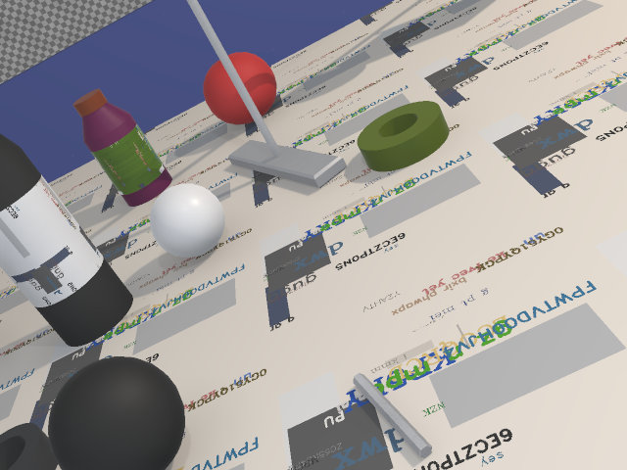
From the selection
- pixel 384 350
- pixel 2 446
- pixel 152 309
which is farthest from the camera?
pixel 152 309

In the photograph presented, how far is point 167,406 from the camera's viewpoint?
0.335 m

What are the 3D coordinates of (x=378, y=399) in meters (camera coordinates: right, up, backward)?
(0.030, -0.075, -0.319)

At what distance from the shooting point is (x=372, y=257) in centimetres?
43.0

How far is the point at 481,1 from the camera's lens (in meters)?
0.736

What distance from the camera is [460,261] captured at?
385 mm

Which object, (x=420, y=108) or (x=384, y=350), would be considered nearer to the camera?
(x=384, y=350)

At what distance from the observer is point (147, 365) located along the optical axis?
34.7 centimetres

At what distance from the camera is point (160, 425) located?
0.329 m

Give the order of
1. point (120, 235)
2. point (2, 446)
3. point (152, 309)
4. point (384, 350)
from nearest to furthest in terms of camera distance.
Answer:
point (384, 350) < point (2, 446) < point (152, 309) < point (120, 235)

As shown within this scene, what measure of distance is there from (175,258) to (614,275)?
0.346 m

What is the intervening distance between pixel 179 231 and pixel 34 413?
6.14 inches

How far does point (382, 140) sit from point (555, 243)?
0.187 m

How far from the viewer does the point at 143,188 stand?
0.699 m

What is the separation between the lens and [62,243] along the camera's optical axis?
19.06 inches

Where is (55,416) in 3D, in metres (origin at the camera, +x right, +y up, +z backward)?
(-0.121, -0.085, -0.329)

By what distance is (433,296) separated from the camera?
0.372 m

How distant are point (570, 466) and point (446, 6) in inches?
24.67

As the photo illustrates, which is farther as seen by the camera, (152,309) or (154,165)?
(154,165)

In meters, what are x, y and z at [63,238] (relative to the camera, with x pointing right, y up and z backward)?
(-0.173, -0.002, -0.485)

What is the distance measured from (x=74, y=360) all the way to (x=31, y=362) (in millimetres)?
52

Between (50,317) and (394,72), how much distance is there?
38.8 cm
